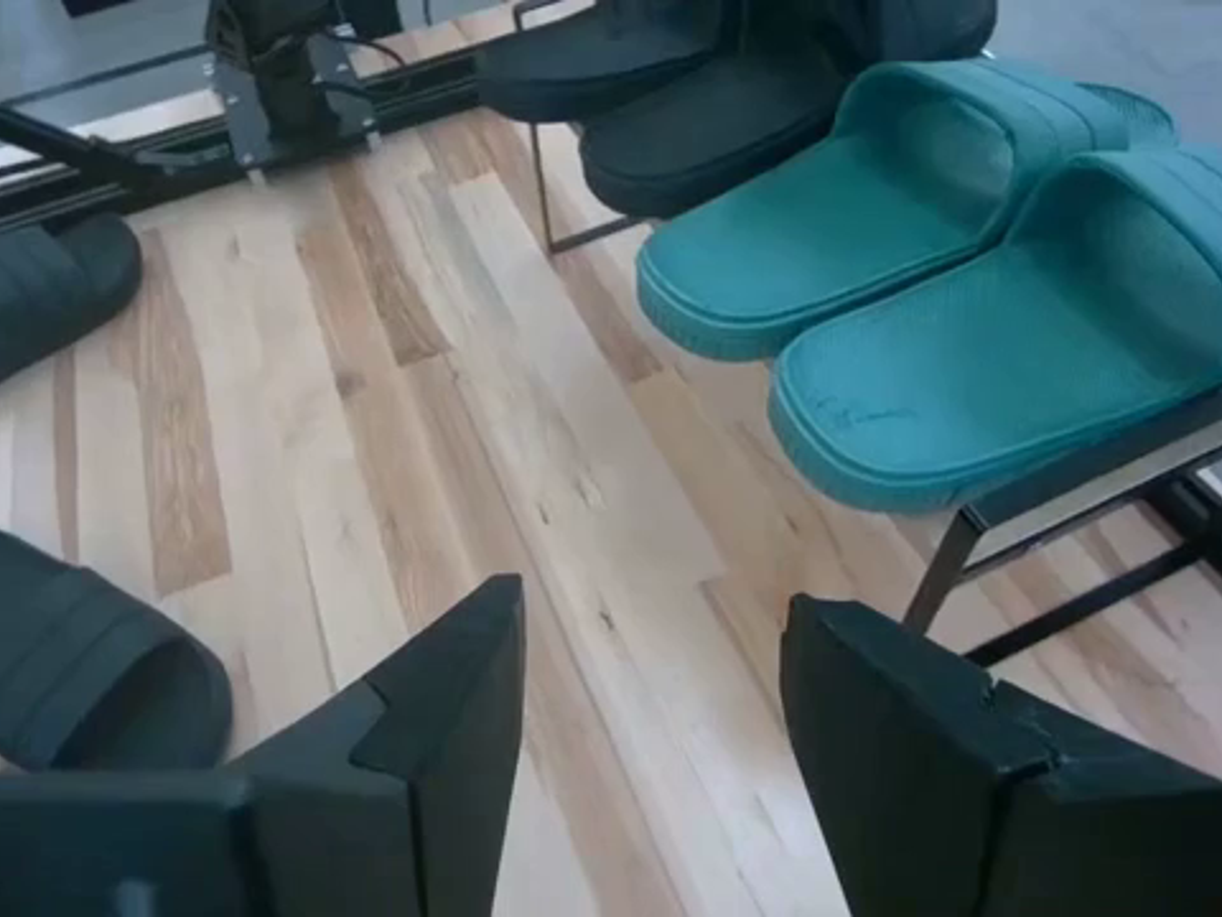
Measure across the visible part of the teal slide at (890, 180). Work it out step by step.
Actual size ~ 20.2 cm
Edge pixels: (649, 318), (1065, 81)
Size in the image = sqrt((1065 - 649)**2 + (318 - 81)**2) = 479 px
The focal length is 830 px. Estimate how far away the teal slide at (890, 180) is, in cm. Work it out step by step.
Depth = focal length * actual size / size in the image = 830 * 20.2 / 479 = 35.0 cm
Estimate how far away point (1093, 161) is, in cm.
29.8
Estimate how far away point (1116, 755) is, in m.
0.061
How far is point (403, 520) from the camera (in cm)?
49.8
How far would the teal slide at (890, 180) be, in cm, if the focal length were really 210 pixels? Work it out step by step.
Depth = focal length * actual size / size in the image = 210 * 20.2 / 479 = 8.9 cm
